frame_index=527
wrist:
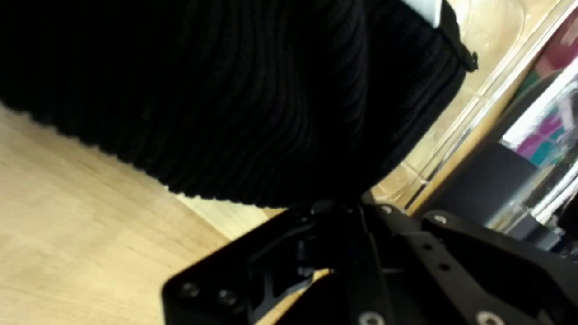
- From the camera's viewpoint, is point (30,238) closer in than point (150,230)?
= Yes
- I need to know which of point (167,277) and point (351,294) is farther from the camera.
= point (167,277)
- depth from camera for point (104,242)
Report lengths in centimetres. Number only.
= 17.7
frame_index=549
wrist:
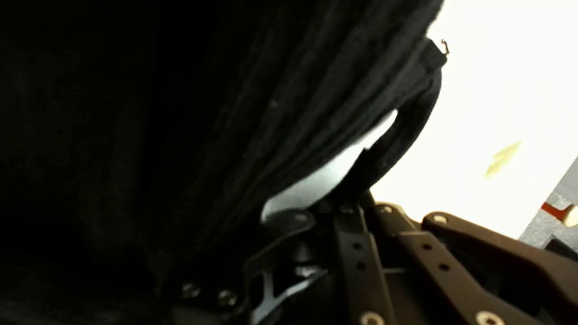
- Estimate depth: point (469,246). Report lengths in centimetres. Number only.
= 10.9
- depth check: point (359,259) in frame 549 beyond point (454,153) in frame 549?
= No
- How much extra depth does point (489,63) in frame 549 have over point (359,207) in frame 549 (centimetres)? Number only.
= 8.6
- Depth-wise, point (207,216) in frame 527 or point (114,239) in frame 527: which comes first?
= point (114,239) in frame 527
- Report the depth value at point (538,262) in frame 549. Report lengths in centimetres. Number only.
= 9.7
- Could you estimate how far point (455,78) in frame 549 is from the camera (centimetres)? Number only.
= 21.1
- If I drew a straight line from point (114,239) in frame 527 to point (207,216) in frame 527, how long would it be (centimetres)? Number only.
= 5.2
